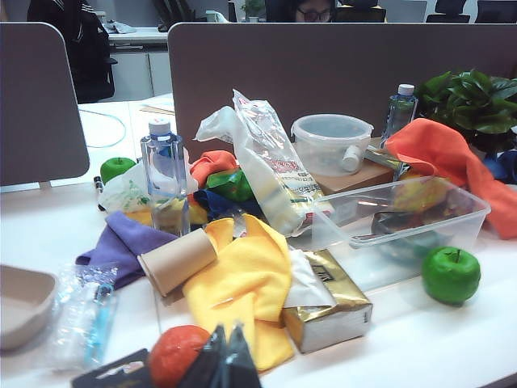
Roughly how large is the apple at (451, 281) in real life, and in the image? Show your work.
Physical size ≈ 8.3 cm
Opposite edges: (451, 246), (451, 303)
Size in the image = 303 − 246 = 57 px
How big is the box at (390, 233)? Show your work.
Physical size ≈ 27.8 cm
Opposite edges: (319, 248), (485, 215)
Size in the image = √((485 − 319)² + (248 − 215)²) = 169 px
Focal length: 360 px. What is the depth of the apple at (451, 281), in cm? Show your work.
Depth = focal length × physical size ÷ size in the image = 360 × 8.3 ÷ 57 = 52.4 cm
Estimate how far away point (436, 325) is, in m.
0.517
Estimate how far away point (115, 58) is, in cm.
307.4
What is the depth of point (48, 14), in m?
2.575
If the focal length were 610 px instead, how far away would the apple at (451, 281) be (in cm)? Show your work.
Depth = focal length × physical size ÷ size in the image = 610 × 8.3 ÷ 57 = 88.8 cm
